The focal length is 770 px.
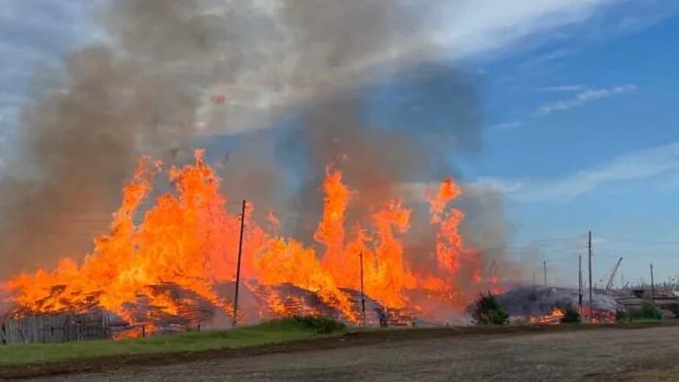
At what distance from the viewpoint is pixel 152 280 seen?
233 ft

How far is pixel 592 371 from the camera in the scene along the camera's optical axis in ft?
88.6

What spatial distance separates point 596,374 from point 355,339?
19.2 metres

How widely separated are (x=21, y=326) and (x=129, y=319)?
19465mm

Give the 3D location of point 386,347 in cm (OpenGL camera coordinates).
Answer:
(227, -766, -3866)

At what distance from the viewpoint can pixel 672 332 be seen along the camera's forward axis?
5185cm

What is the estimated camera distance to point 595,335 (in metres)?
49.3

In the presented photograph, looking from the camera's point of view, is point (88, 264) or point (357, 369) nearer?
point (357, 369)

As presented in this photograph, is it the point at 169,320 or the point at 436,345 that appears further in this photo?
the point at 169,320

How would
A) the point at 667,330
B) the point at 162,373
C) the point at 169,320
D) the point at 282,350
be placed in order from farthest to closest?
the point at 169,320
the point at 667,330
the point at 282,350
the point at 162,373

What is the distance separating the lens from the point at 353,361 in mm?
30335

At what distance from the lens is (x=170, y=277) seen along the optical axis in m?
72.8

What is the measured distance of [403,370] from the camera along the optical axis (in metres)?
27.0

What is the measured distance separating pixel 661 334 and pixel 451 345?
17160mm

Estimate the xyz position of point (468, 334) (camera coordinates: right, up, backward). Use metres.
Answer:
(8.14, -9.11, -50.38)

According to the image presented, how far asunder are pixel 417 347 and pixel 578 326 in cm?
2583

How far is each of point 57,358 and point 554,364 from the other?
64.2 ft

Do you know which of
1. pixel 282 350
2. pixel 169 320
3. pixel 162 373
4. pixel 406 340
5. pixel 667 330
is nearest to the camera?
pixel 162 373

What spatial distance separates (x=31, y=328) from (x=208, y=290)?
35.3 meters

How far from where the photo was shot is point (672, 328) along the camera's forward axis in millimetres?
57002

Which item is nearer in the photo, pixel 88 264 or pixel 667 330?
pixel 667 330

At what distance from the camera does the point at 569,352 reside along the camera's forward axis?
3542 centimetres

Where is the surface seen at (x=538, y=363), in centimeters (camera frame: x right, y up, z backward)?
(746, -646, -2996)
